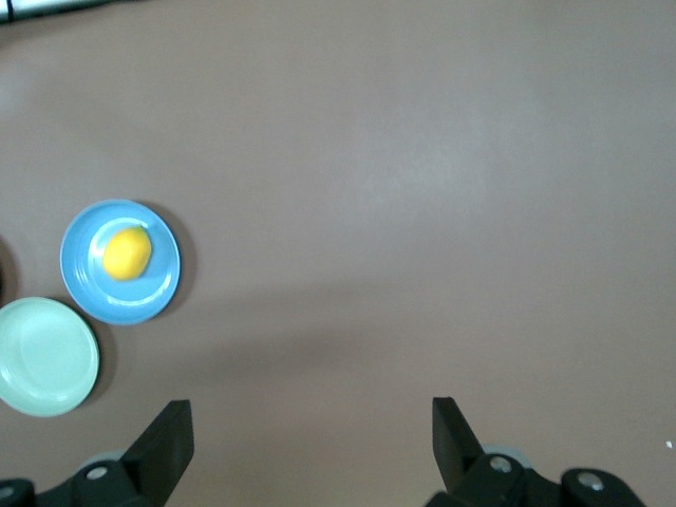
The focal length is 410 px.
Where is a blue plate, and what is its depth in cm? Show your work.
Position in the image: (132, 301)
Edge pixels: (120, 200), (120, 323)
Size in the image = 323 − 200 = 123 px
True size ≈ 19.8 cm
Depth = focal length × true size / size in the image = 410 × 19.8 / 123 = 66.0 cm
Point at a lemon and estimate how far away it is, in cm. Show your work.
Position in the image: (128, 252)
Edge pixels: (118, 279), (136, 227)
Size in the image = √((136 − 118)² + (279 − 227)²) = 55 px
True size ≈ 8.3 cm
Depth = focal length × true size / size in the image = 410 × 8.3 / 55 = 61.9 cm
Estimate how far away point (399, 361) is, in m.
0.65
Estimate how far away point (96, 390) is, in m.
0.69
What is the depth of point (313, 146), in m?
0.63
